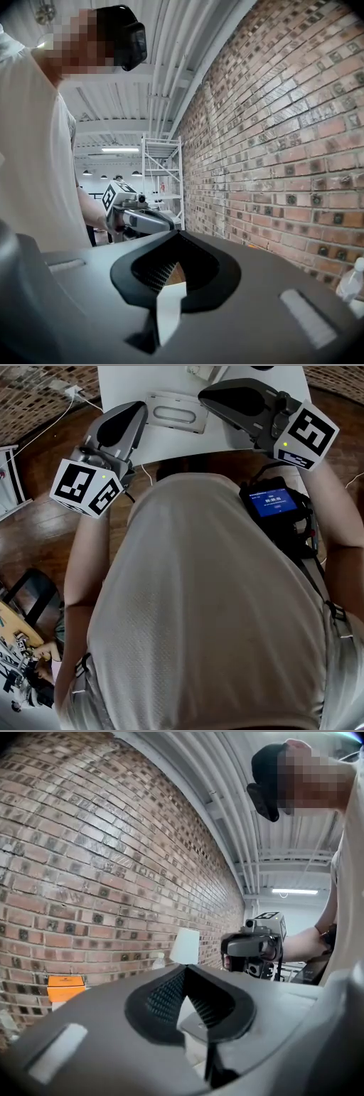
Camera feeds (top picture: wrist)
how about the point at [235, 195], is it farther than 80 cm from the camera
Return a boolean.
false
